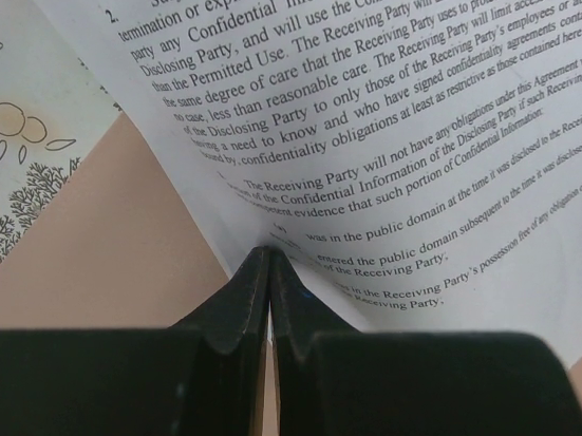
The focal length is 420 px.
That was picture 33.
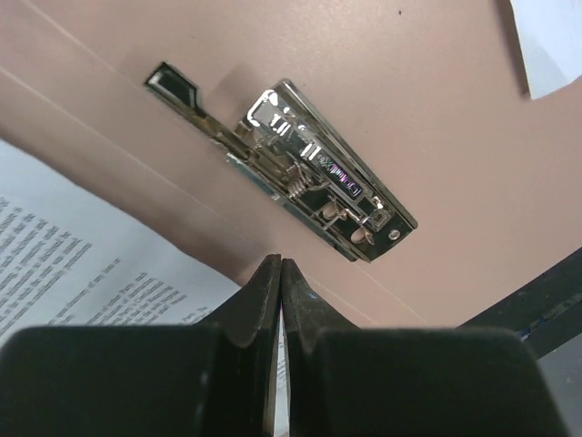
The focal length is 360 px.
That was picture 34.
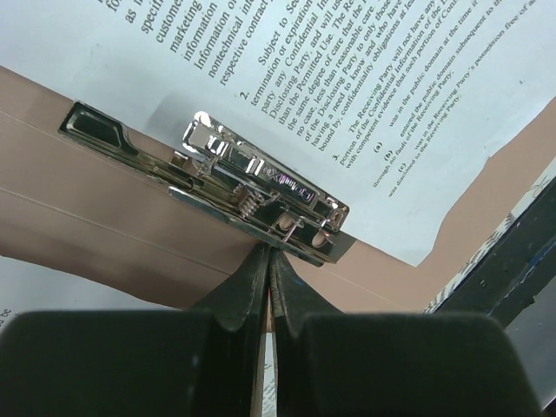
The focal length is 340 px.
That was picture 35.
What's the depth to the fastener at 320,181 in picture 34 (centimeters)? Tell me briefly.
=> That's 14.0 cm.
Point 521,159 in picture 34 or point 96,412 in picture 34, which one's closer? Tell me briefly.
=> That's point 96,412 in picture 34.
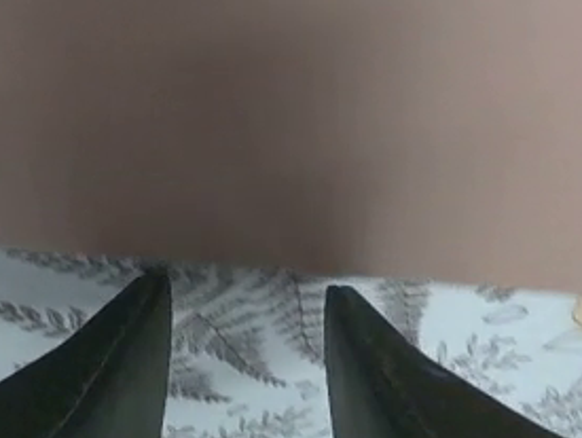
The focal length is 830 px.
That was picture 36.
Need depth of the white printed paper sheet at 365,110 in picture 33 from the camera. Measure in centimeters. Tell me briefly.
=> Around 12.0 cm.
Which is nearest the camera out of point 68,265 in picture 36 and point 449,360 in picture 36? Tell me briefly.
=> It's point 68,265 in picture 36.
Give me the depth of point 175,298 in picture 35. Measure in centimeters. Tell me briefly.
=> I'd estimate 14.9 cm.
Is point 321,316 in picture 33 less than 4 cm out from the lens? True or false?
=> false
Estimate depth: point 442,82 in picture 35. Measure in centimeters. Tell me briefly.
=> Maybe 15.1 cm.
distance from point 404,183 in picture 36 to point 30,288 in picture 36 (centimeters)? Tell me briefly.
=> Best guess: 6.7 cm.
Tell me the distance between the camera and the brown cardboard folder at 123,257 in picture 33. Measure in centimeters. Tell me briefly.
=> About 14.5 cm from the camera.
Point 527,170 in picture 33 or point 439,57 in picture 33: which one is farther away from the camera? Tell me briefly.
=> It would be point 527,170 in picture 33.
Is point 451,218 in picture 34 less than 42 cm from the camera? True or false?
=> true
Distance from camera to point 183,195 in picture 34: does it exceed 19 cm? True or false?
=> false
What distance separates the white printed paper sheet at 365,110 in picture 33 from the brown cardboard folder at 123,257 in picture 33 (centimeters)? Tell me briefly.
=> About 9.6 cm.
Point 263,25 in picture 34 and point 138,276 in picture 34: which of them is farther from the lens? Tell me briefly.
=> That's point 138,276 in picture 34.
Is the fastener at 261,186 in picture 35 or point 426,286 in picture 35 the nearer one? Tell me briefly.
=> Closer: the fastener at 261,186 in picture 35
